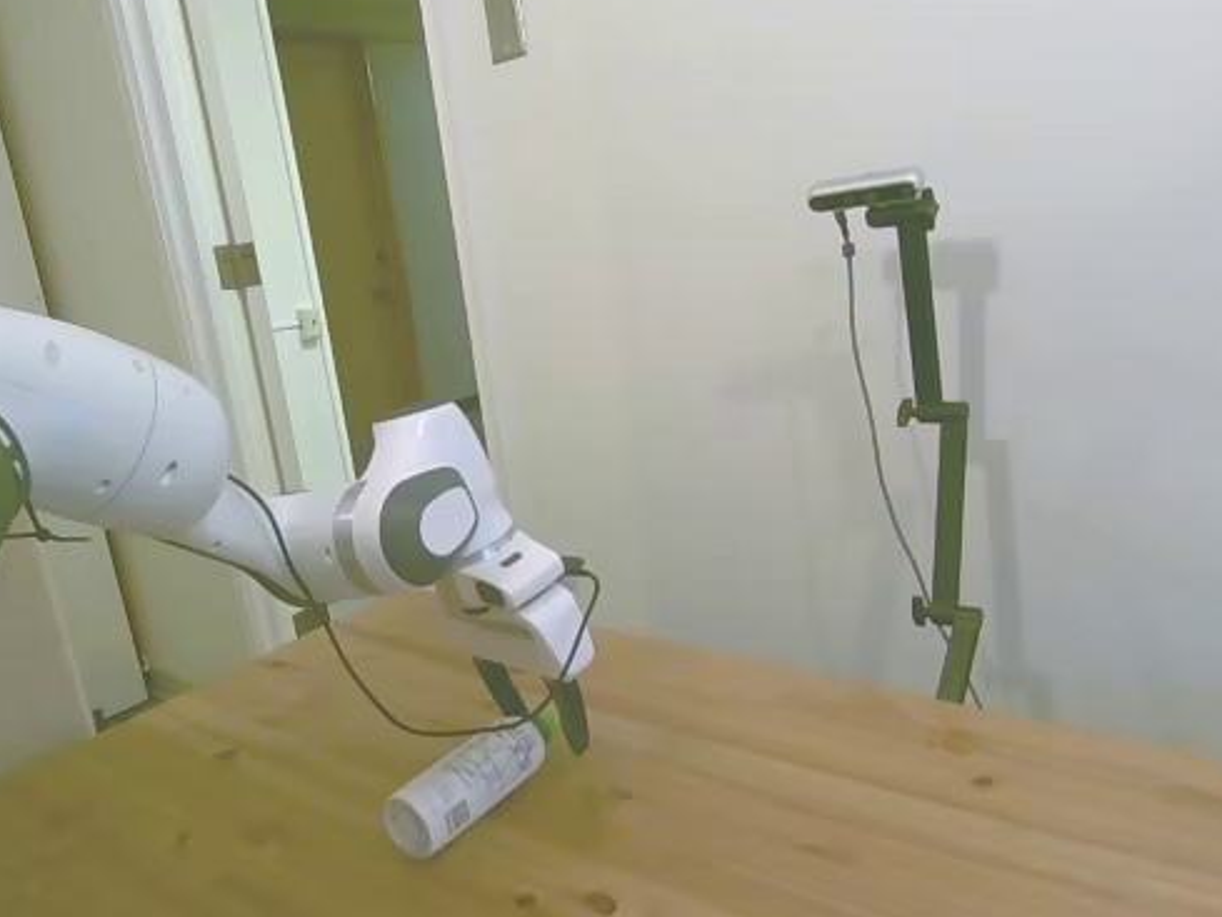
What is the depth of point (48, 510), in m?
0.554
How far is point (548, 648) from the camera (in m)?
0.817
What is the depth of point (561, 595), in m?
0.828
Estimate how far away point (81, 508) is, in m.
0.554
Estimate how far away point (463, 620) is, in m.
0.924
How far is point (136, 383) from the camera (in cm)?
55.3
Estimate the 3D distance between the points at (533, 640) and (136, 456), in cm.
39.2
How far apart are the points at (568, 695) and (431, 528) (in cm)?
22.5
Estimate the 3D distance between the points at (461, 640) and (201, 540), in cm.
30.5
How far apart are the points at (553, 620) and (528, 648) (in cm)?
5.1
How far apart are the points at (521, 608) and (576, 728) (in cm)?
14.8
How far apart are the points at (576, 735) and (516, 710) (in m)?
0.090
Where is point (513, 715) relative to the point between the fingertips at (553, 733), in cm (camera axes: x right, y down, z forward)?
-3.9, -1.2, 2.0
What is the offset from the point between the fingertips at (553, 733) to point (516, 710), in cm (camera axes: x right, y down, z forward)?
-3.7, -1.6, 2.2
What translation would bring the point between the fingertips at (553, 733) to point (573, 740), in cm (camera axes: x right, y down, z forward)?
1.8, -0.6, -4.9
